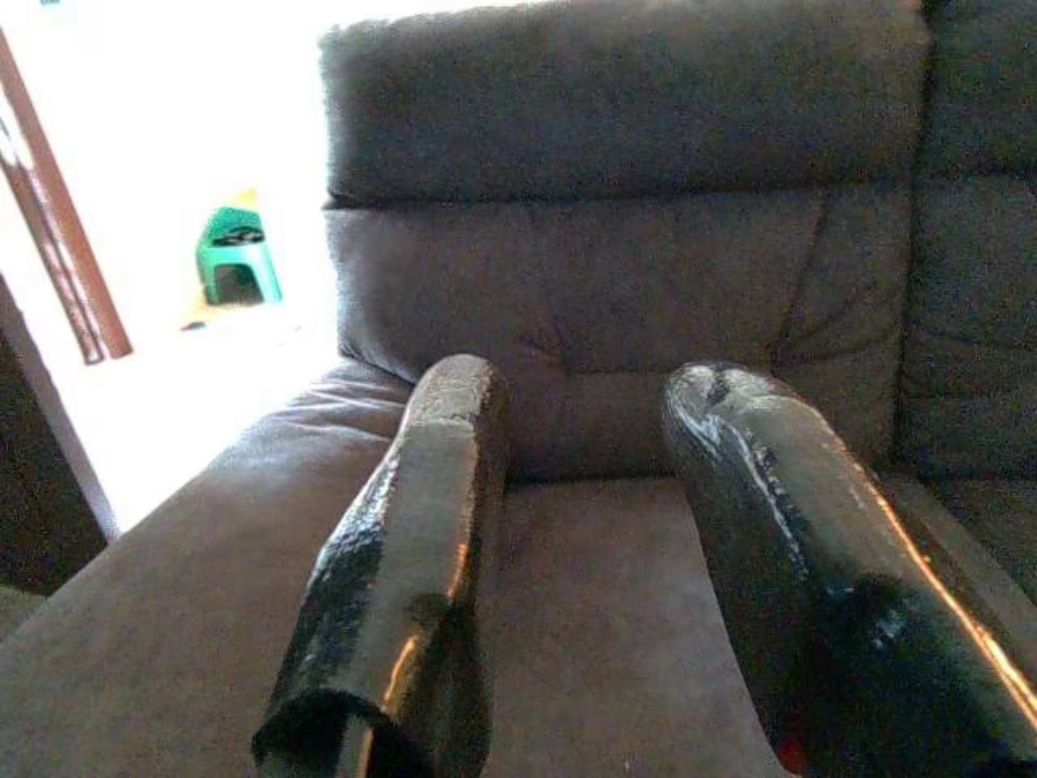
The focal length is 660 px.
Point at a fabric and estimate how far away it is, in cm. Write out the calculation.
Pixel: (553, 101)
Edges: (328, 113), (920, 82)
Size in the image = √((920 - 328)² + (113 - 82)²) = 593 px
True size ≈ 62.8 cm
Depth = focal length · true size / size in the image = 660 · 62.8 / 593 = 69.9 cm
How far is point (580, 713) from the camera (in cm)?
47.3
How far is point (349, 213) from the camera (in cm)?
78.0
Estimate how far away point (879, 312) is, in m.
0.710
